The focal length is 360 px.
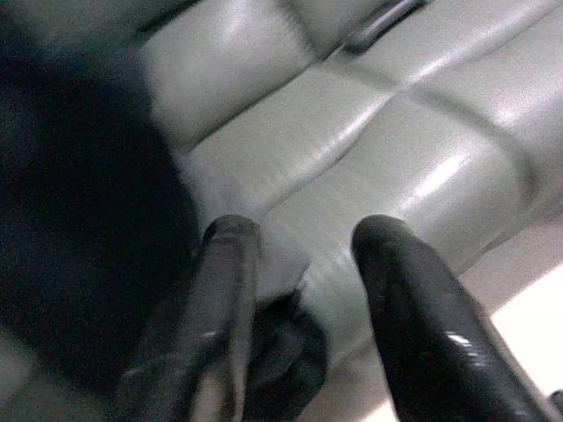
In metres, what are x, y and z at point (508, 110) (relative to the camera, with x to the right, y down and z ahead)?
(0.335, -0.148, 0.524)

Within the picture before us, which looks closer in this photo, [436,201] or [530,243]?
[436,201]

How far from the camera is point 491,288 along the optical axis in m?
0.80

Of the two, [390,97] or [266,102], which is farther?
[266,102]

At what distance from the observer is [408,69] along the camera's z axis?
0.69m

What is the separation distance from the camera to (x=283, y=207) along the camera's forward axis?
578mm

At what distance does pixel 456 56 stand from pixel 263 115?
39.6 centimetres

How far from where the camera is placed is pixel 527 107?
520mm

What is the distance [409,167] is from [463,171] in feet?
0.24

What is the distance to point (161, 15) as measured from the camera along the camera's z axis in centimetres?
79.5

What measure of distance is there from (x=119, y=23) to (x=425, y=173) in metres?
0.70

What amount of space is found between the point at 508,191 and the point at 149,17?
31.26 inches

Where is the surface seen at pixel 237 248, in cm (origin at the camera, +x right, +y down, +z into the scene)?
(-1.0, 0.8, 7.5)

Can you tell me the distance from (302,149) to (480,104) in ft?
0.97

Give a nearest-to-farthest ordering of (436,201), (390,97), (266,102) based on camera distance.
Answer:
(436,201) → (390,97) → (266,102)

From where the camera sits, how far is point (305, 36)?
84.8 cm

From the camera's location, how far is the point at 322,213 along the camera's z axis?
0.53 metres

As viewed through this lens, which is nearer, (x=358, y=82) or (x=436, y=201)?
(x=436, y=201)

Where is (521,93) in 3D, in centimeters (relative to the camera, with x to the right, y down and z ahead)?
(35.8, -17.5, 53.1)

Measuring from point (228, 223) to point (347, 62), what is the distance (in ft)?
2.60

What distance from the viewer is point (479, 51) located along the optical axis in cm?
66.0

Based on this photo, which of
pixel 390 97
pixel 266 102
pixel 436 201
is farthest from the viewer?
pixel 266 102

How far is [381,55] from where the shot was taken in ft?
2.46
